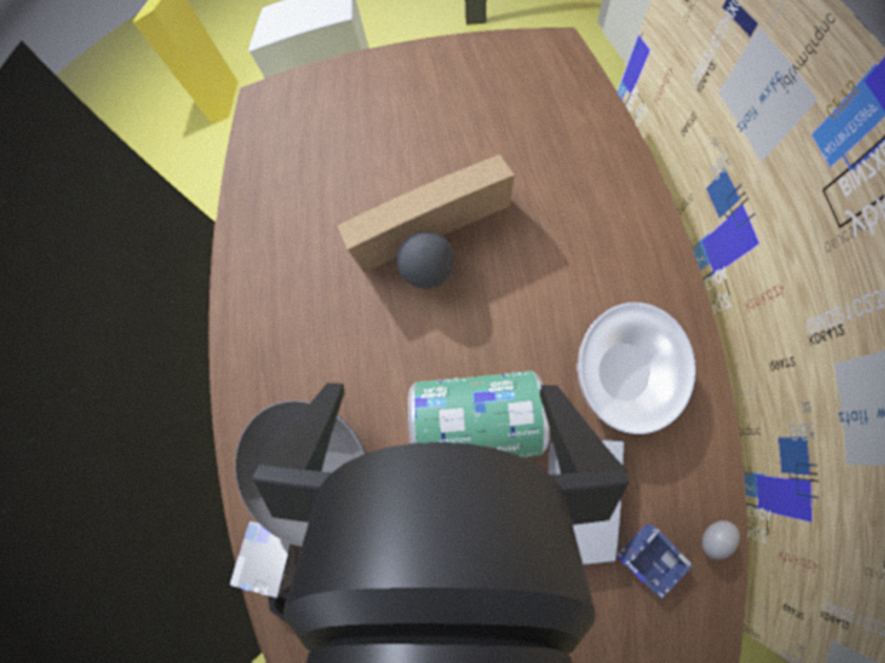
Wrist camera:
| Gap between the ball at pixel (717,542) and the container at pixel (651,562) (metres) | 0.021 |
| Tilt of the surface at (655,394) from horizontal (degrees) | 34 |
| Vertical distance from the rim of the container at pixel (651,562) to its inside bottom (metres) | 0.022 |
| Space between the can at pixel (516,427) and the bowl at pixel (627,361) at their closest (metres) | 0.038 |
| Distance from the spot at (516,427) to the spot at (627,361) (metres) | 0.154 |
